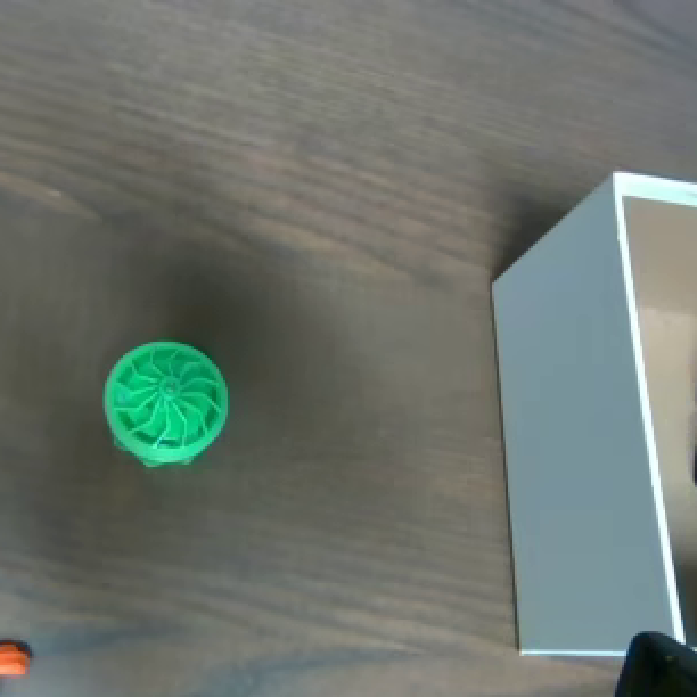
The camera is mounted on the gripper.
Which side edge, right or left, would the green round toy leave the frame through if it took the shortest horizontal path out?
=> left
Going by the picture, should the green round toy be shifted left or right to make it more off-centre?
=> left
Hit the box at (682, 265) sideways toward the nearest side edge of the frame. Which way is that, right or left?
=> right
